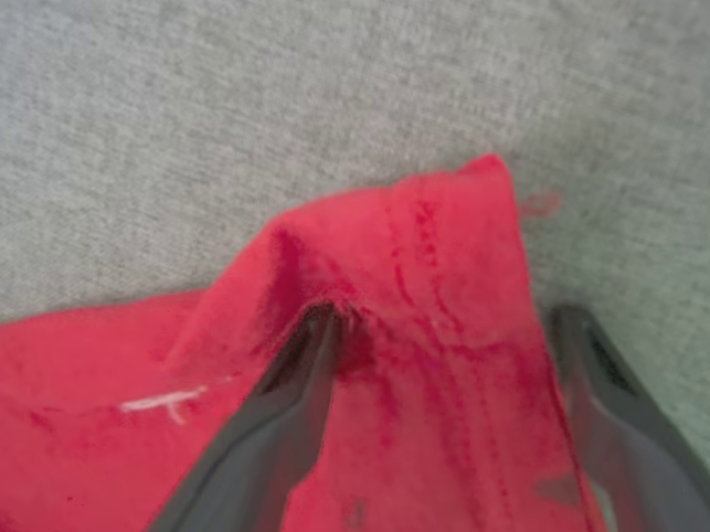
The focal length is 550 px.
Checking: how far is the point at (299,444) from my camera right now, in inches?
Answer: The camera's distance to the point at (299,444) comes out to 3.3 inches.
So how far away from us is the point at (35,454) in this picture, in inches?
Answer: As far as I can tell, the point at (35,454) is 5.4 inches from the camera.
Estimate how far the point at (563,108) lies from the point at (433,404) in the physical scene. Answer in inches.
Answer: In the real scene, the point at (433,404) and the point at (563,108) are separated by 2.2 inches, point to point.
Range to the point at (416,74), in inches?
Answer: The camera's distance to the point at (416,74) comes out to 3.5 inches.
